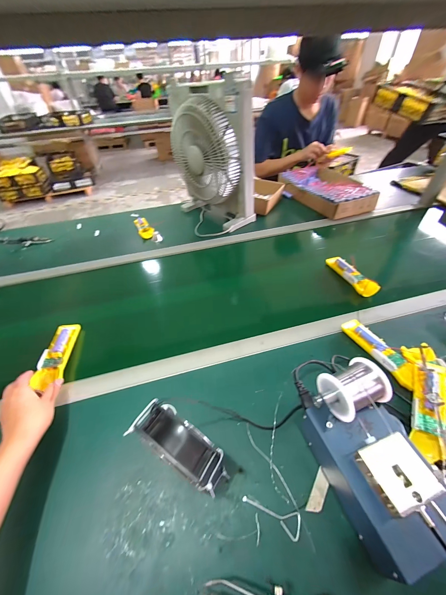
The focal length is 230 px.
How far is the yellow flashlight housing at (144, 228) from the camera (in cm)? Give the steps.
Edges: (135, 219), (152, 238)
Actual size ≈ 10.4 cm
Size in the image = √((152 − 135)² + (238 − 219)²) = 25 px
Depth = focal length × actual size / size in the image = 230 × 10.4 / 25 = 95.7 cm
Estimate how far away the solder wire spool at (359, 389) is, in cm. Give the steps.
Edges: (324, 403), (383, 371)
Actual size ≈ 9.6 cm
Size in the image = √((383 − 324)² + (403 − 371)²) = 67 px
Depth = focal length × actual size / size in the image = 230 × 9.6 / 67 = 33.0 cm
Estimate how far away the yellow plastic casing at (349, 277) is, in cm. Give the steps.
Edges: (326, 259), (376, 294)
Actual size ≈ 17.4 cm
Size in the image = √((376 − 326)² + (294 − 259)²) = 61 px
Depth = focal length × actual size / size in the image = 230 × 17.4 / 61 = 65.6 cm
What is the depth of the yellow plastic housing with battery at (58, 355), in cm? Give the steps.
Edges: (69, 324), (39, 394)
Actual size ≈ 16.6 cm
Size in the image = √((69 − 39)² + (394 − 324)²) = 76 px
Depth = focal length × actual size / size in the image = 230 × 16.6 / 76 = 50.2 cm
